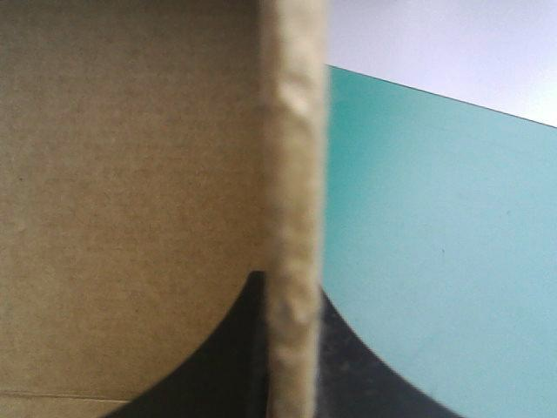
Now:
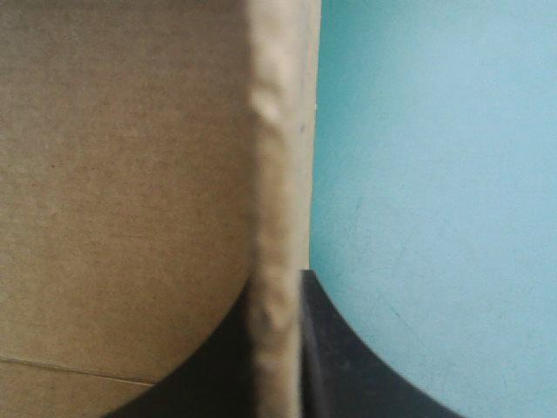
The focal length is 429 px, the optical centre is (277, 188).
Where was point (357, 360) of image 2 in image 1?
on the gripper
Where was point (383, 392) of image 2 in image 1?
on the gripper
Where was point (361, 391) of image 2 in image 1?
on the gripper
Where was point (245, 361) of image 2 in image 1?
on the gripper
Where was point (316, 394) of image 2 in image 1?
on the gripper
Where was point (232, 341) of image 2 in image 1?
on the gripper
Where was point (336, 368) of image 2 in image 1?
on the gripper
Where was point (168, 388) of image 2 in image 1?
on the gripper
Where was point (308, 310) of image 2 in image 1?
on the gripper
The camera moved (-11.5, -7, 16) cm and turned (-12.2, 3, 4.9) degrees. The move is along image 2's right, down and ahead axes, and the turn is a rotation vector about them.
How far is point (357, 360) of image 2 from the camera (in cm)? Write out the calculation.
Match in image 1: it moves with the camera, so can't triangulate
Depth by eye ≈ 7.7 cm
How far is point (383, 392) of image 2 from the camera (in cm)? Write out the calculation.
Match in image 1: it moves with the camera, so can't triangulate
Depth by eye ≈ 6.6 cm
